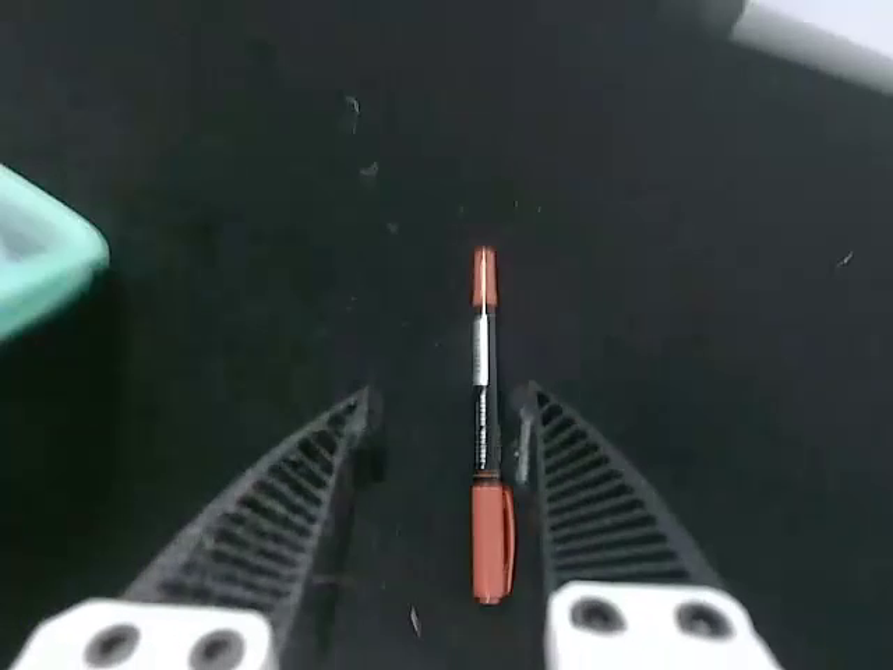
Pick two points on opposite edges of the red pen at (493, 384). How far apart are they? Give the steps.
True size ≈ 14.8 cm
Endpoints: (493, 247), (493, 603)
Size in the image = 603 − 247 = 356 px
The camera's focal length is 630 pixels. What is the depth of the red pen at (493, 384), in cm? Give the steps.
Depth = focal length × true size ÷ size in the image = 630 × 14.8 ÷ 356 = 26.2 cm
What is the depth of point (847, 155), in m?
0.356
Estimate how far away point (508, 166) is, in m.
0.306
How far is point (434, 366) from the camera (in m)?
0.263
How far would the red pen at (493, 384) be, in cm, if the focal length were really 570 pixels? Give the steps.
Depth = focal length × true size ÷ size in the image = 570 × 14.8 ÷ 356 = 23.7 cm
